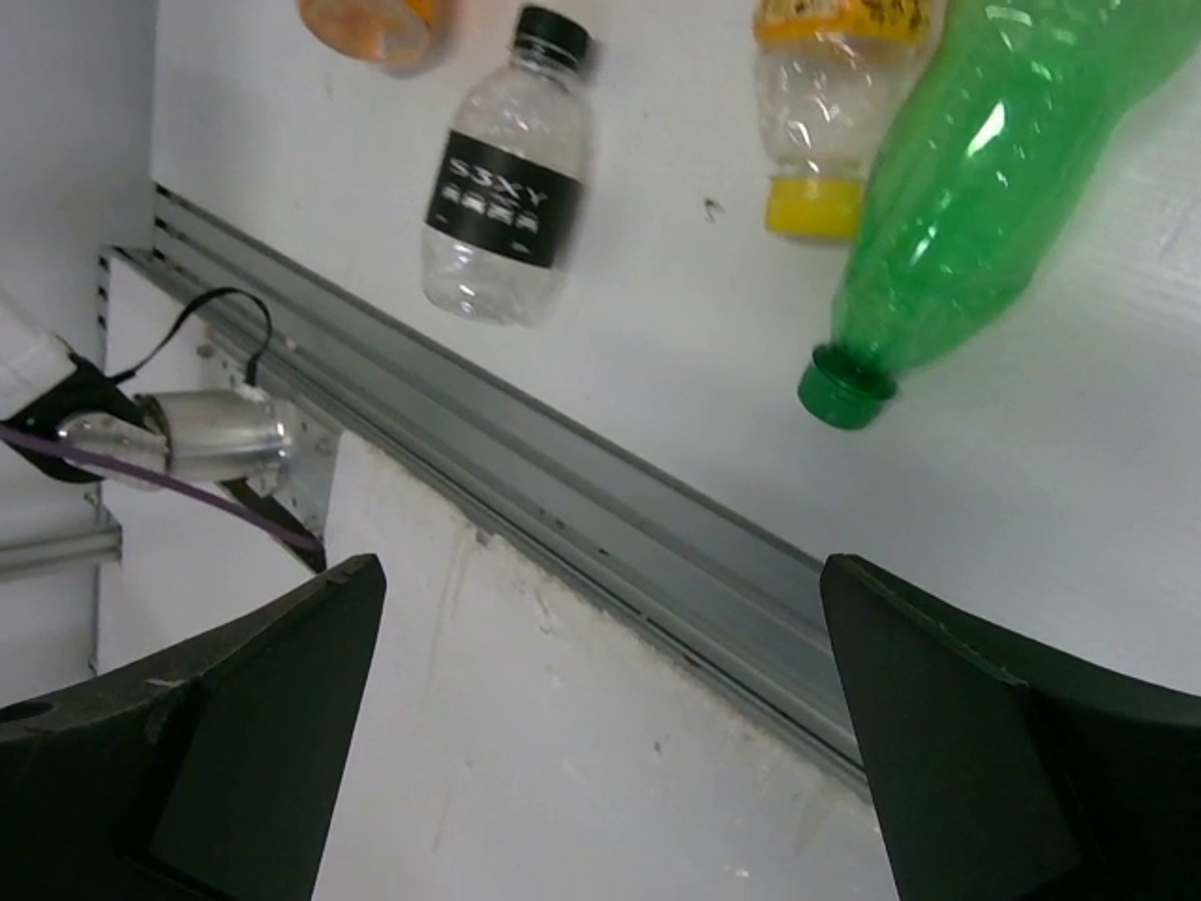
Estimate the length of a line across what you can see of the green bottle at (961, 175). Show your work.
Real size ≈ 5.7 cm
Edge pixels: (892, 126), (1054, 242)
Apparent size = √((1054 - 892)² + (242 - 126)²) = 199 px
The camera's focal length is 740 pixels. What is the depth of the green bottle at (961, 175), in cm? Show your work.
Distance = focal length · real size / apparent size = 740 · 5.7 / 199 = 21.2 cm
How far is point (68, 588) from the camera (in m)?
0.835
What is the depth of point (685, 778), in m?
0.344
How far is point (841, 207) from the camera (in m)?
0.243
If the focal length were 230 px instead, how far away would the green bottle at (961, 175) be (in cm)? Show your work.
Distance = focal length · real size / apparent size = 230 · 5.7 / 199 = 6.6 cm
